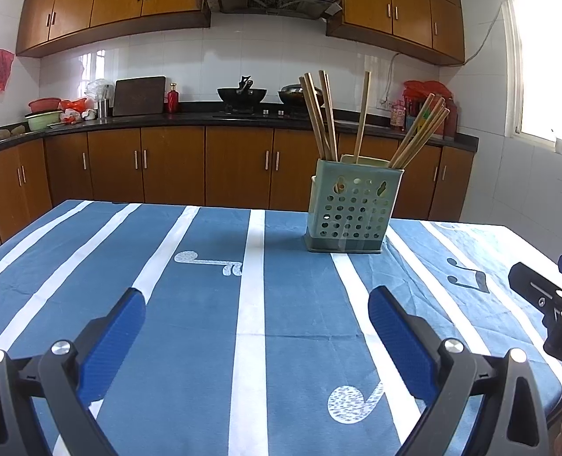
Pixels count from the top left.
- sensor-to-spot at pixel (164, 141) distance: 1.35 metres
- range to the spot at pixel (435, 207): 1.76 metres
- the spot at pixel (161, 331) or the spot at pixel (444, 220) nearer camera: the spot at pixel (161, 331)
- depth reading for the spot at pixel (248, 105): 1.55 metres
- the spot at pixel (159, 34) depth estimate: 1.51 metres
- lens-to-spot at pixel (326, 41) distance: 1.70 metres
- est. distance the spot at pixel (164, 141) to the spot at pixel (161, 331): 1.37 metres
